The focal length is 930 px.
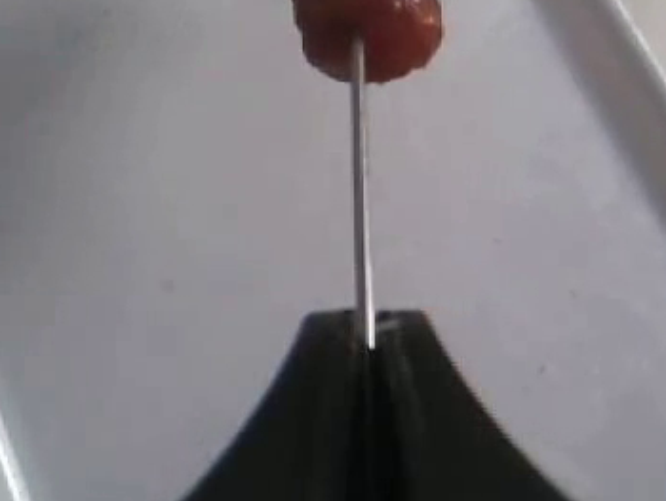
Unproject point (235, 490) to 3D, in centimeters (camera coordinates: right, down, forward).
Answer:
(-0.8, 1.9, 8.0)

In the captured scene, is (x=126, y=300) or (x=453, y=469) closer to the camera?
(x=453, y=469)

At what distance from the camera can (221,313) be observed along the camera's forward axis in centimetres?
20.0

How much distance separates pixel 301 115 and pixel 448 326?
2.32 inches

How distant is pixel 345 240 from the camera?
212 millimetres

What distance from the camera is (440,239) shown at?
0.218 m

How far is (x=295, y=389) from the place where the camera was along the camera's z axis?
97 mm

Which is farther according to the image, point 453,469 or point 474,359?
point 474,359

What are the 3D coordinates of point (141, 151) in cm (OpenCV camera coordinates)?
(-4.2, -2.2, 20.6)

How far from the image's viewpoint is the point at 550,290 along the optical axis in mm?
221

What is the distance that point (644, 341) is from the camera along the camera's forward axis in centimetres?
22.4

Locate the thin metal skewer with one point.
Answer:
(360, 174)

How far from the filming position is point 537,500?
78 mm

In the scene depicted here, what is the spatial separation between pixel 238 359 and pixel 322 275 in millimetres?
26

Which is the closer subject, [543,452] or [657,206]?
[543,452]

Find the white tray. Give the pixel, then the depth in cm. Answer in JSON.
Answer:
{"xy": [94, 231], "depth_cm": 19.8}

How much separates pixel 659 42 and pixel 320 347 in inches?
7.39

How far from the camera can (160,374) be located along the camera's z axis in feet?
0.635
